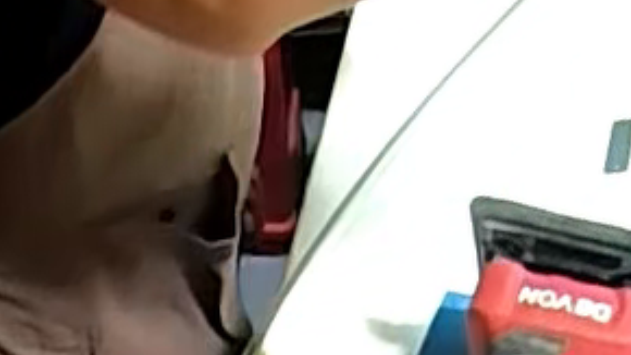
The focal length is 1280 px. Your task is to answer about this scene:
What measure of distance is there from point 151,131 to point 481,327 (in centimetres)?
23.8

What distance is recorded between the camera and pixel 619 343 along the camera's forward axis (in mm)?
615

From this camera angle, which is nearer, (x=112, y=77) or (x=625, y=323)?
(x=625, y=323)

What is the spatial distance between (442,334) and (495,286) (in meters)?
0.098

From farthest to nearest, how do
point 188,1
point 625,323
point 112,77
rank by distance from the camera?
1. point 112,77
2. point 625,323
3. point 188,1

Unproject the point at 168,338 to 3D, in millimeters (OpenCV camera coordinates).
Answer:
(-93, 102, 811)

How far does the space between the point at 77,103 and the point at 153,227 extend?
91 mm

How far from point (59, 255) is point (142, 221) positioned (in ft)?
0.174

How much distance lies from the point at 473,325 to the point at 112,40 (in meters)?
0.247

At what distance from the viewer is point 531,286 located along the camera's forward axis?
642 millimetres

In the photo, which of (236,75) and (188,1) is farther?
(236,75)

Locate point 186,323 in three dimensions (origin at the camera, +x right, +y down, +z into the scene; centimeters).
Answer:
(-8.3, 9.3, 81.5)

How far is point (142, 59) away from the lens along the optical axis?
718 mm

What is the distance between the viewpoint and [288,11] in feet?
1.661

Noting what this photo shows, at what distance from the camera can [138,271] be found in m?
0.778

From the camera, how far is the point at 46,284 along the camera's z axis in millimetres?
757

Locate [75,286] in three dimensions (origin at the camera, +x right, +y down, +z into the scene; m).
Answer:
(-0.143, 0.065, 0.760)

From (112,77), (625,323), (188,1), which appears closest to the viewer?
(188,1)

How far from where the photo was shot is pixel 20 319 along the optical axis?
76.7cm

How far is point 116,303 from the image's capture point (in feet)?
2.545

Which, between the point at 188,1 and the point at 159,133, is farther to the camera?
the point at 159,133

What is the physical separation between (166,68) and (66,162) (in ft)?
0.292

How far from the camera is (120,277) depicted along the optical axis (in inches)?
30.32
